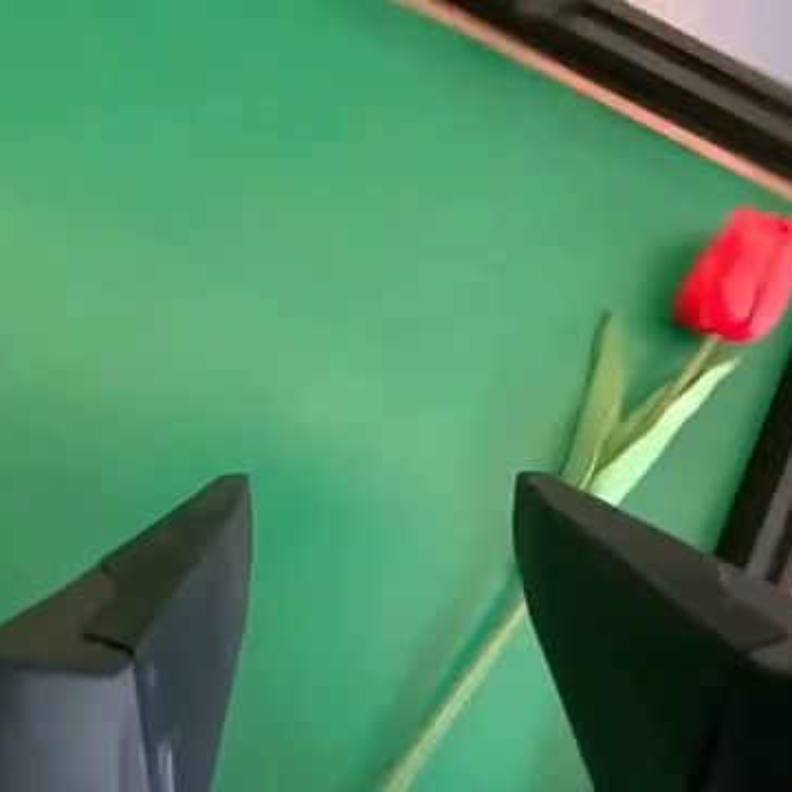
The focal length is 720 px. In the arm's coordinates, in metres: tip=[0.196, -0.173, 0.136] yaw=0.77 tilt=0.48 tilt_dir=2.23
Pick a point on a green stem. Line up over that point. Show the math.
Green stem: pixel (412, 757)
Where the gripper would land: (316, 493)
Offset right in the picture ≈ 0.034 m
Offset up in the picture ≈ -0.093 m
Picture right, in the arm's axes = (cos(yaw), sin(yaw)) = (cos(0.77), sin(0.77)) = (0.718, 0.696)
Picture up, in the arm's axes = (-sin(yaw), cos(yaw)) = (-0.696, 0.718)
Move = offset right × picture right + offset up × picture up = 0.034 × (0.718, 0.696) + (-0.093) × (-0.696, 0.718) = (0.089, -0.043) m
Goal = tip + move = (0.196, -0.173) + (0.089, -0.043) = (0.285, -0.216) m
Length of the move = √(0.089² + (-0.043)²) = 0.099 m
Already lined up (within 0.02 m)? 0.099 ≥ 0.02, so no
